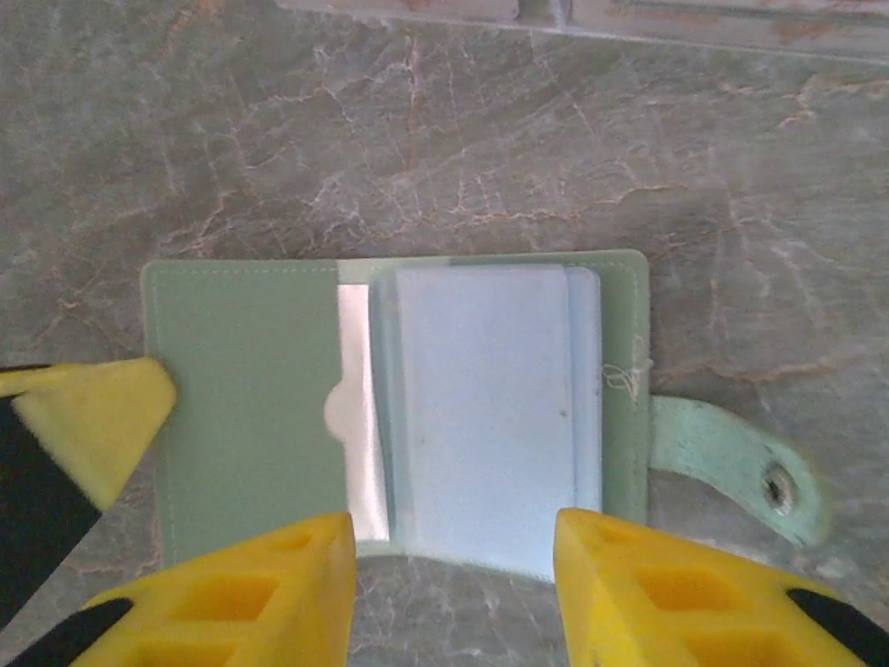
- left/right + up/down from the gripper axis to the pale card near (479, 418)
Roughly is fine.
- right by 1 centimetre, down by 2 centimetres
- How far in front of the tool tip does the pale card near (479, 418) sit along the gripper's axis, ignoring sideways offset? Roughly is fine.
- 7 centimetres
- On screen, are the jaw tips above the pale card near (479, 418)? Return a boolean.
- false
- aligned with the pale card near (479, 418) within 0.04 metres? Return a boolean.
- true
